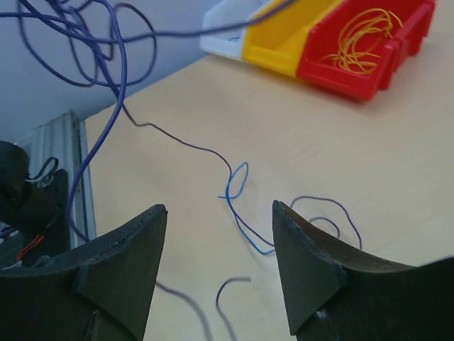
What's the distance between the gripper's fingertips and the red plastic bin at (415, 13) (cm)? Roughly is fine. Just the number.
40

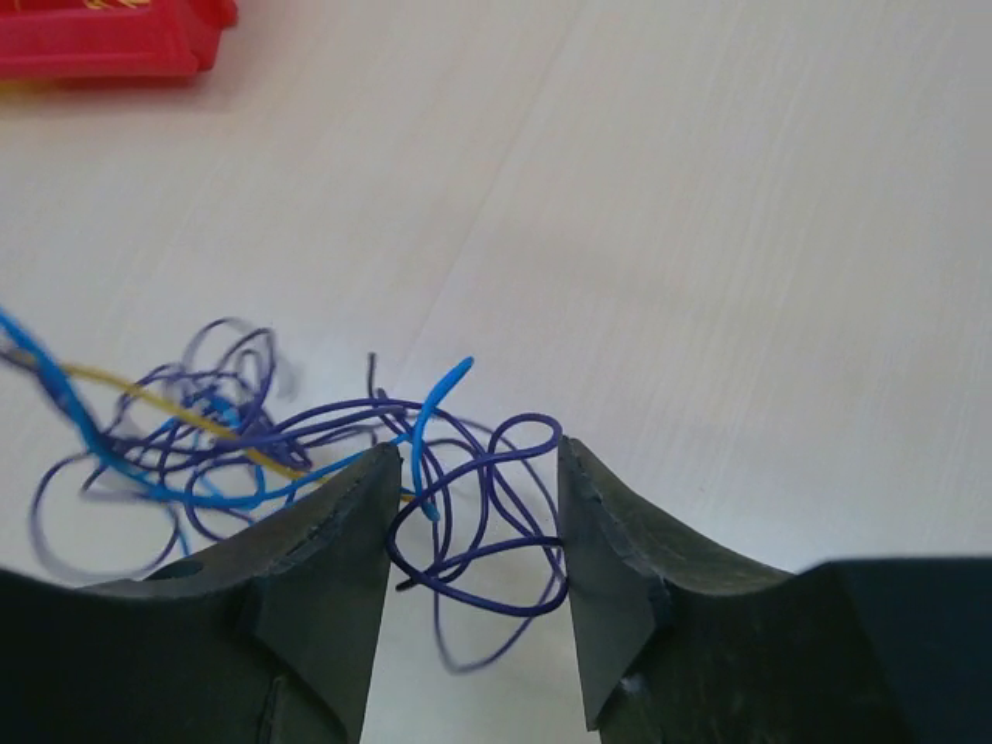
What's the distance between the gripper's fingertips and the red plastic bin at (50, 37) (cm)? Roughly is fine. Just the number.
31

